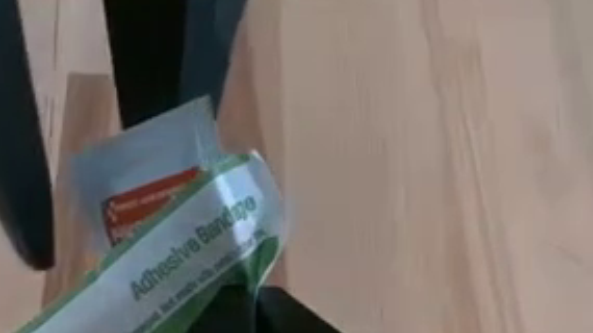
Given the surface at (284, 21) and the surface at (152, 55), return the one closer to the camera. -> The surface at (152, 55)
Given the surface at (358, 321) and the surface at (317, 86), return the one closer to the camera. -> The surface at (358, 321)
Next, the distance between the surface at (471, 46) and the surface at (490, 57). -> 0.4 in
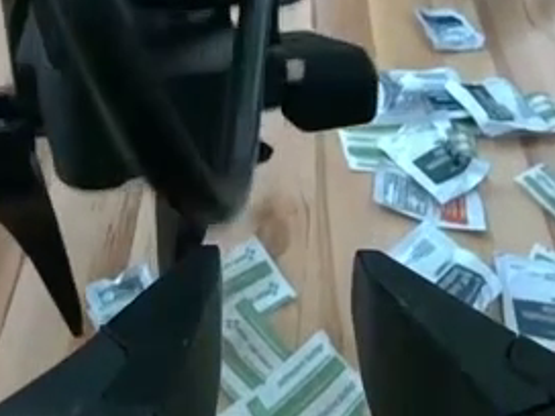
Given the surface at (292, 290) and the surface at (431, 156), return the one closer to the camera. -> The surface at (292, 290)
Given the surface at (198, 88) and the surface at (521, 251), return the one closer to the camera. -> The surface at (198, 88)
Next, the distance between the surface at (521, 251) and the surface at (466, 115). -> 3.9 in
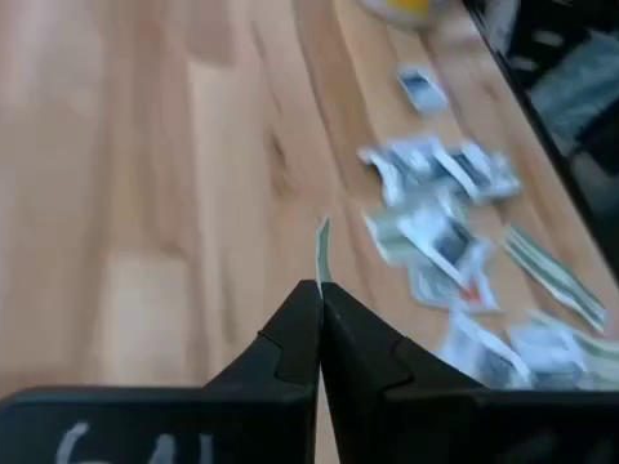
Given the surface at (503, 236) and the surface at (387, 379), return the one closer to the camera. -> The surface at (387, 379)
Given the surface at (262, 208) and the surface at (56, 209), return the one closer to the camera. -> The surface at (56, 209)
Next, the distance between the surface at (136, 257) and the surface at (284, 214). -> 3.3 in
